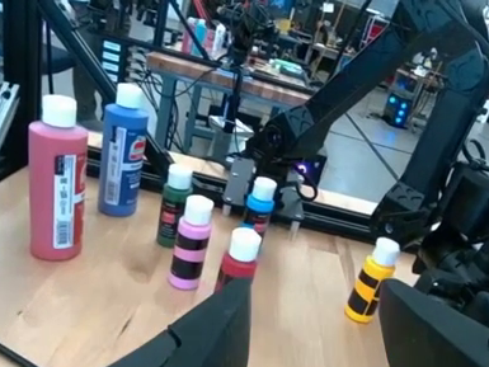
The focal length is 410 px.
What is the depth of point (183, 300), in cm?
42.7
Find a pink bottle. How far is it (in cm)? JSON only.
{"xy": [59, 139], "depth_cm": 36.7}
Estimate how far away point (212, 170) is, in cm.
75.1
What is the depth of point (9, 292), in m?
0.370
